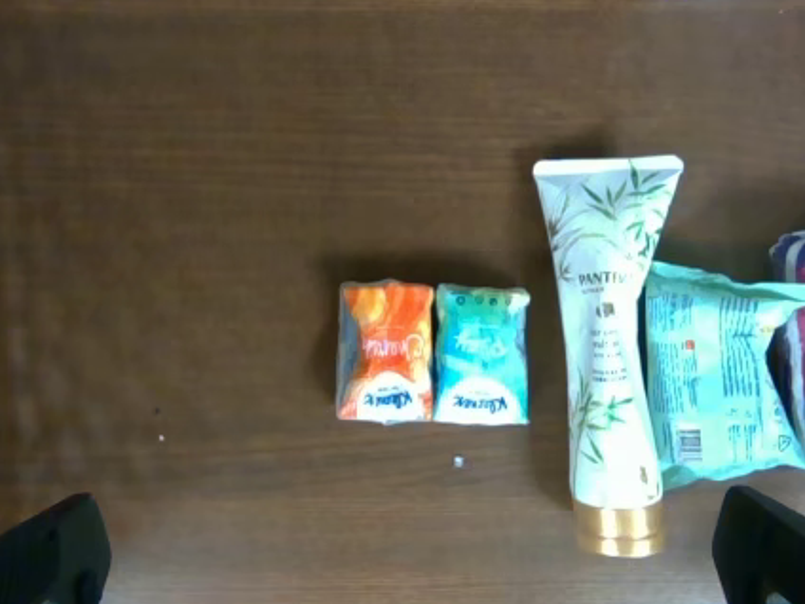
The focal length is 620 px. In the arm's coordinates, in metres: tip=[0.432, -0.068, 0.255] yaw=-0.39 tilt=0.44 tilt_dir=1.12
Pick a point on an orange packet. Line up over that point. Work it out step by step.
Orange packet: pixel (386, 394)
Spot straight below the gripper: (401, 364)
Gap right in the image: about -0.008 m
Gap up in the image: about -0.016 m
Image right, in the arm's axes = (cos(yaw), sin(yaw)) = (cos(-0.39), sin(-0.39)) = (0.925, -0.380)
Image up, in the arm's axes = (-sin(yaw), cos(yaw)) = (0.380, 0.925)
Move = gap right * image right + gap up * image up = -0.008 * (0.925, -0.380) + (-0.016) * (0.380, 0.925) = (-0.013, -0.012) m
Target = tip + move = (0.432, -0.068) + (-0.013, -0.012) = (0.419, -0.080) m
Length of the move = sqrt((-0.013)^2 + (-0.012)^2) = 0.018 m
Lined up before moving (within 0.02 m)? 0.018 < 0.02, so yes
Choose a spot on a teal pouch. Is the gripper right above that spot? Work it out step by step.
Teal pouch: pixel (724, 432)
Spot straight below the gripper: (401, 364)
Gap right in the image: about 0.175 m
Gap up in the image: about -0.035 m
Image right, in the arm's axes = (cos(yaw), sin(yaw)) = (cos(-0.39), sin(-0.39)) = (0.925, -0.380)
Image up, in the arm's axes = (-sin(yaw), cos(yaw)) = (0.380, 0.925)
Move = gap right * image right + gap up * image up = 0.175 * (0.925, -0.380) + (-0.035) * (0.380, 0.925) = (0.149, -0.099) m
Target = tip + move = (0.432, -0.068) + (0.149, -0.099) = (0.581, -0.167) m
Length of the move = sqrt(0.149^2 + (-0.099)^2) = 0.179 m
Lined up (within 0.02 m)? 0.179 >= 0.02, so no
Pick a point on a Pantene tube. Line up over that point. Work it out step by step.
Pantene tube: pixel (606, 194)
Spot straight below the gripper: (401, 364)
Gap right in the image: about 0.106 m
Gap up in the image: about 0.090 m
Image right, in the arm's axes = (cos(yaw), sin(yaw)) = (cos(-0.39), sin(-0.39)) = (0.925, -0.380)
Image up, in the arm's axes = (-sin(yaw), cos(yaw)) = (0.380, 0.925)
Move = gap right * image right + gap up * image up = 0.106 * (0.925, -0.380) + 0.090 * (0.380, 0.925) = (0.132, 0.043) m
Target = tip + move = (0.432, -0.068) + (0.132, 0.043) = (0.564, -0.025) m
Length of the move = sqrt(0.132^2 + 0.043^2) = 0.139 m
Lined up before moving (within 0.02 m)? 0.139 >= 0.02, so no
